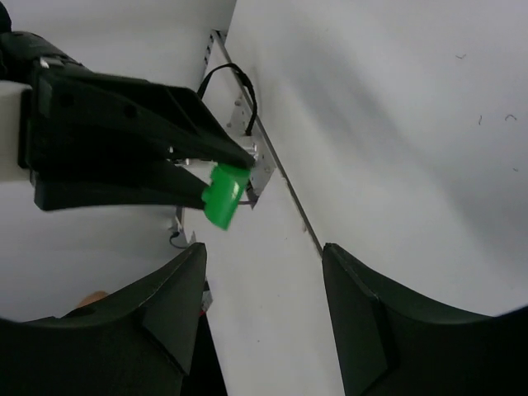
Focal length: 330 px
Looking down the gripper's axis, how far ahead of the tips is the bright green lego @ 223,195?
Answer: about 4.7 centimeters
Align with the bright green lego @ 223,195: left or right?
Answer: left
